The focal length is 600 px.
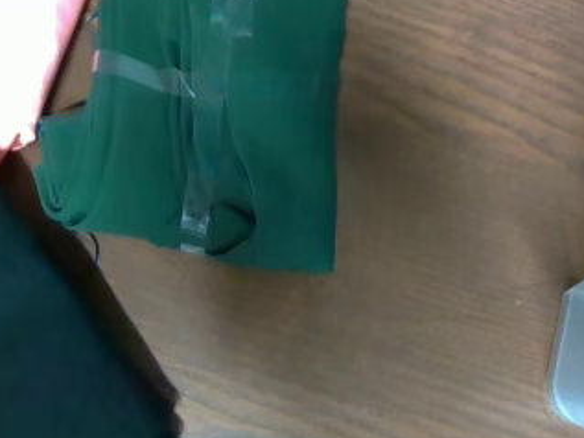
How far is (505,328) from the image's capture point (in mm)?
315

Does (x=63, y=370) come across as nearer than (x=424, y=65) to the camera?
Yes

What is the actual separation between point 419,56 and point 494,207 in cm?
9.9

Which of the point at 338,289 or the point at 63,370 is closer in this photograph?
the point at 63,370

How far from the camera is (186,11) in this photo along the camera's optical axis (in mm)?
298

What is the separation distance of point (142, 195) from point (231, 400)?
0.359 feet

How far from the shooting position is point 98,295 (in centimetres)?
30.1

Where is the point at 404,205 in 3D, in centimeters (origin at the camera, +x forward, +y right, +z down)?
(33.0, 6.1, -0.7)

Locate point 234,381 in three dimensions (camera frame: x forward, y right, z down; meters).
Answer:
(0.295, -0.029, 0.082)

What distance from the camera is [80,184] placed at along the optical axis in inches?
10.51

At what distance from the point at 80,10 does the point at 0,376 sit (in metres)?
0.207

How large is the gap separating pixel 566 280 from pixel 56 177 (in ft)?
0.877

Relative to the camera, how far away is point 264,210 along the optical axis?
0.279 meters

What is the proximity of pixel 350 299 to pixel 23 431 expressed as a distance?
166 millimetres

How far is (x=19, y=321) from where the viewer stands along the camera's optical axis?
255 millimetres

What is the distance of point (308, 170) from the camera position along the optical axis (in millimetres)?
292

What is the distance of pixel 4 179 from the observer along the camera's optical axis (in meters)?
0.313

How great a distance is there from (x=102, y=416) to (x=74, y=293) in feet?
0.185

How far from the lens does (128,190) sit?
26.9cm

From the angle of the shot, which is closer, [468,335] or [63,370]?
[63,370]

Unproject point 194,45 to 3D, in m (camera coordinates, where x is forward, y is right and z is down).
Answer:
(0.294, -0.047, -0.083)
